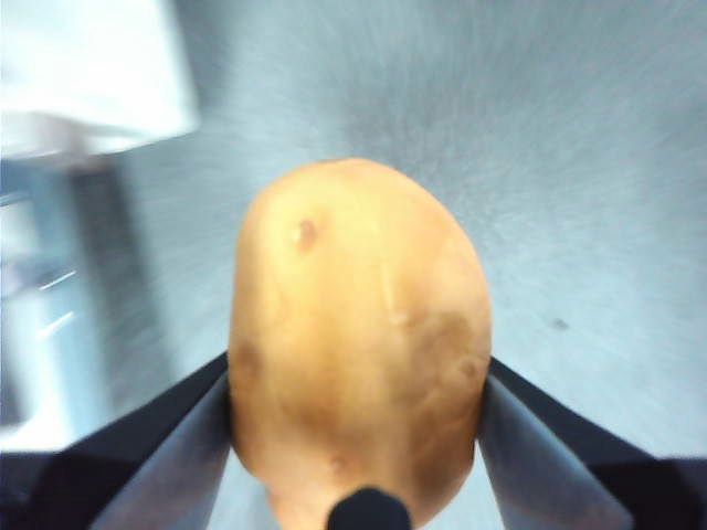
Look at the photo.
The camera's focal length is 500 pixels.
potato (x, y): (358,343)
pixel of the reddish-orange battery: Can't see any reddish-orange battery.
